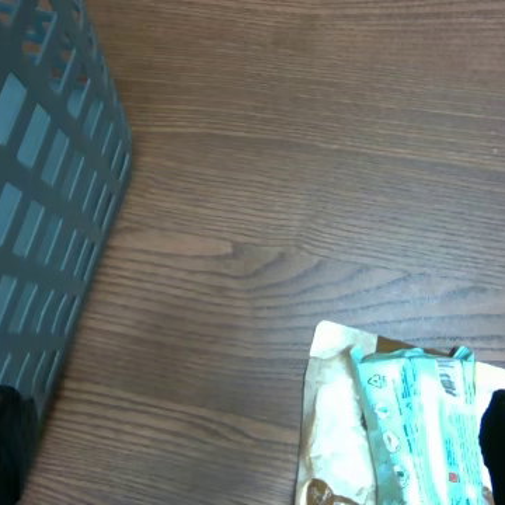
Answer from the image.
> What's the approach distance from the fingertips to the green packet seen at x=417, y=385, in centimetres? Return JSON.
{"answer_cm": 14.9}
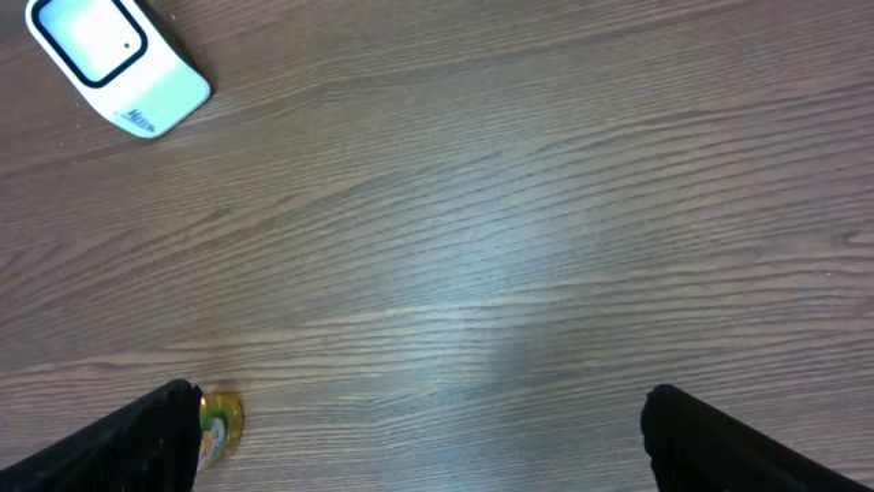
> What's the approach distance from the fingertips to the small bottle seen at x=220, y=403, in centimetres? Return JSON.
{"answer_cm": 21.4}
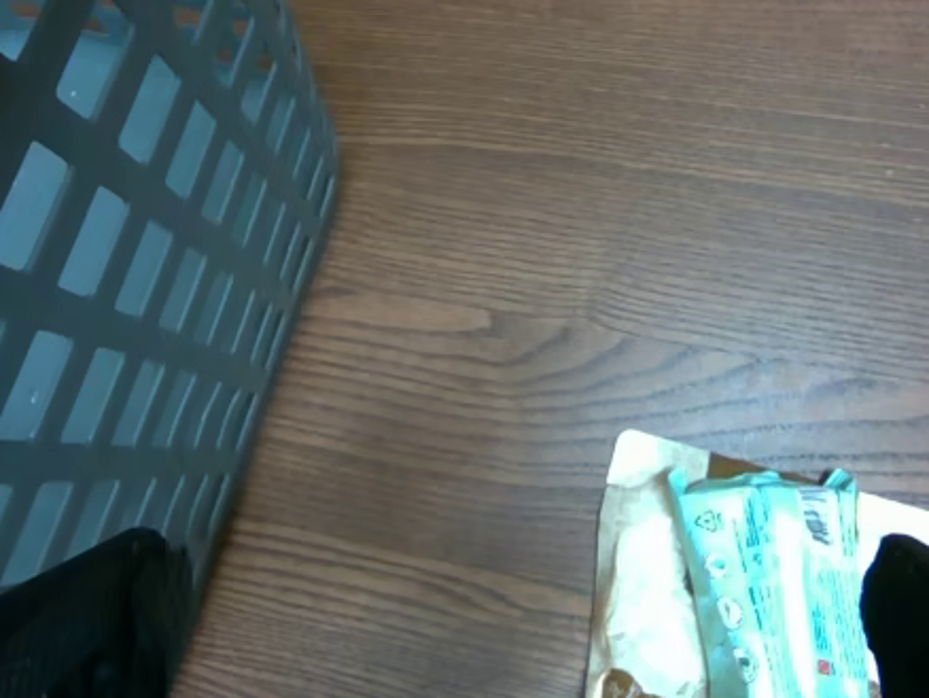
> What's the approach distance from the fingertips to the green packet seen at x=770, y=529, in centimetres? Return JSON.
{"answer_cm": 14.8}
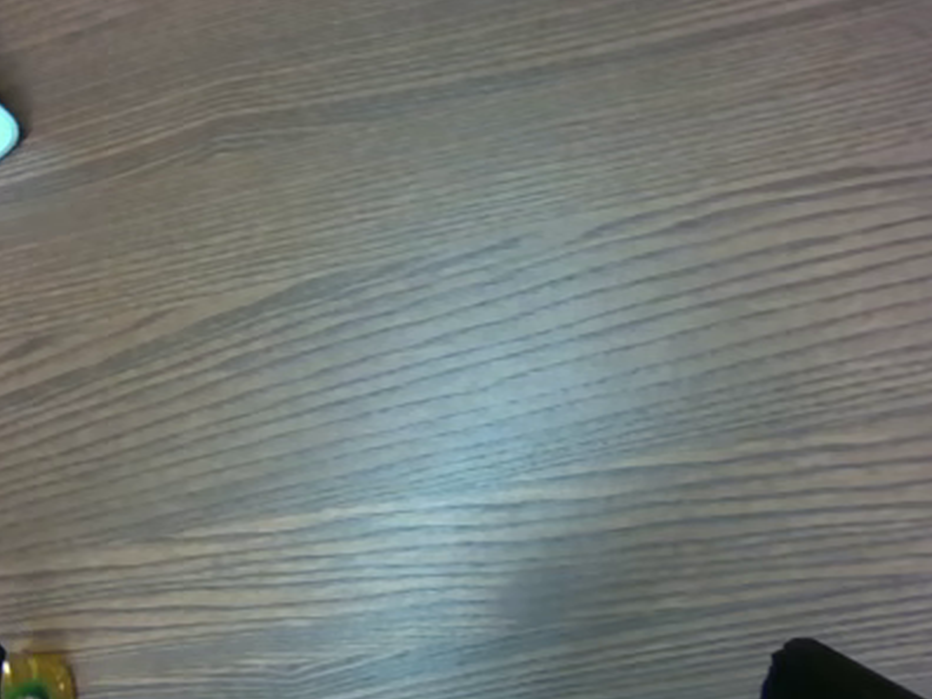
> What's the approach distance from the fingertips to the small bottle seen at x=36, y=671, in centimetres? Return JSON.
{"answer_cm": 21.4}
